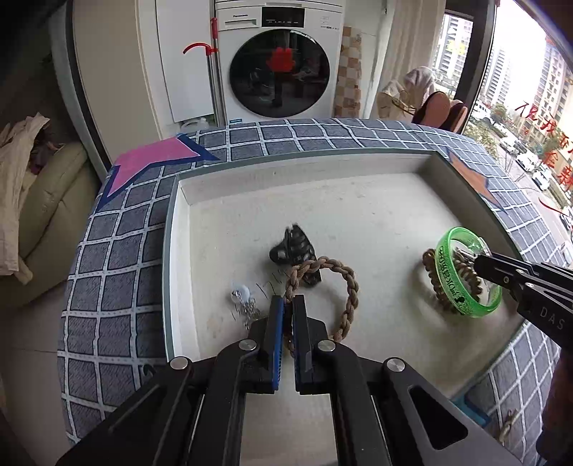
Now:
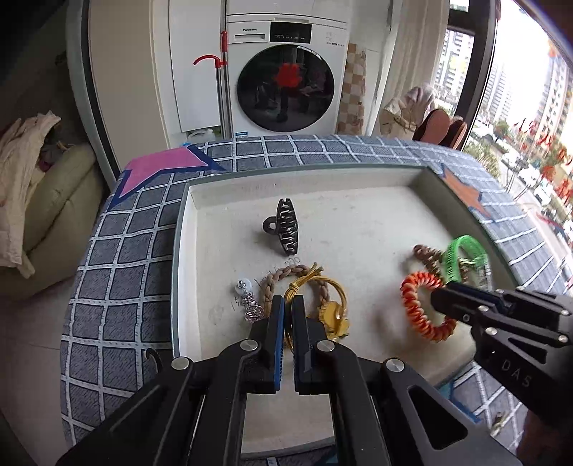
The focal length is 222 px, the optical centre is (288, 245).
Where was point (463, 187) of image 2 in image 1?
[470, 173]
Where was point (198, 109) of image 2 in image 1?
[190, 98]
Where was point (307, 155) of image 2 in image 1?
[306, 140]
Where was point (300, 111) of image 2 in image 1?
[295, 96]
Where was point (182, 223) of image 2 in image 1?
[172, 221]
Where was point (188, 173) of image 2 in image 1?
[179, 165]
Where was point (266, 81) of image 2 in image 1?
[259, 67]
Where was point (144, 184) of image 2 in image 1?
[133, 180]
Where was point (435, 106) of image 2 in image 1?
[434, 89]
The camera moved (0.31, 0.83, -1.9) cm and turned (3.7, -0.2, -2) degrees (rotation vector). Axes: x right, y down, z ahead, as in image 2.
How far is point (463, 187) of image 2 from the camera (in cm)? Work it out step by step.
Same point in image 1: (470, 173)
Lens distortion: too large to triangulate
Depth: about 28.6 cm
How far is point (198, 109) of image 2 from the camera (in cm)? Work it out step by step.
Same point in image 1: (190, 98)
Lens distortion: too large to triangulate
Depth: about 88.9 cm
